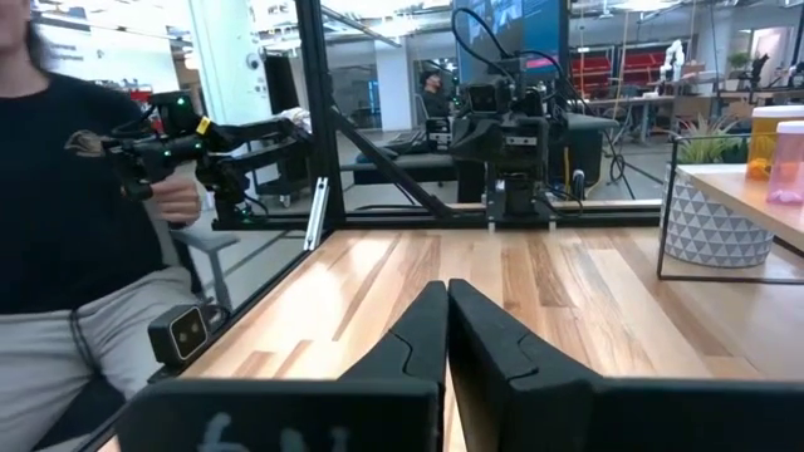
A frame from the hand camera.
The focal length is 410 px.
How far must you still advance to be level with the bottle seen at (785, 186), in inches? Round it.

9 inches

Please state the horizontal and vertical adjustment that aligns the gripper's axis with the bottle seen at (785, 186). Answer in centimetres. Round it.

30 centimetres to the right, 3 centimetres down

